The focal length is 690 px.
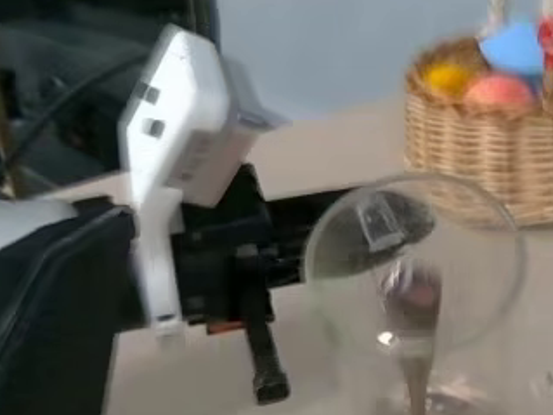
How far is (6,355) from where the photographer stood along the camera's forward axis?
0.217 ft

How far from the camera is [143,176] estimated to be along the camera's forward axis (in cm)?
23.8

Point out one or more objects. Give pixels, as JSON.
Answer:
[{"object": "spoon", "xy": [416, 341]}]

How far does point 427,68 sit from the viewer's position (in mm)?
591

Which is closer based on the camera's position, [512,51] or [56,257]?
[56,257]

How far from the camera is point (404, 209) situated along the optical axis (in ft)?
0.858

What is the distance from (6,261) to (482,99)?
471 mm

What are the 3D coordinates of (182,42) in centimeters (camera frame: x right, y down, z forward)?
(-3.2, -5.6, 23.4)

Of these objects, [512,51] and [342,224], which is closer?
[342,224]

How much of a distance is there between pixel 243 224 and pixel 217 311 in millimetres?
42

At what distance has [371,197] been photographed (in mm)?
258

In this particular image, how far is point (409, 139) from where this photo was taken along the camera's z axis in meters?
0.576

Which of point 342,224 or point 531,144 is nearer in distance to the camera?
point 342,224

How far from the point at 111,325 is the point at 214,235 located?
0.164 m

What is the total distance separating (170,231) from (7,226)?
0.232ft

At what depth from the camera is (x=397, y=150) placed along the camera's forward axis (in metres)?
0.651

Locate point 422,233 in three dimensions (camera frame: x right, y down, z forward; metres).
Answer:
(0.056, 0.010, 0.264)

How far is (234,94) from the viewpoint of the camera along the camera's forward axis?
225mm
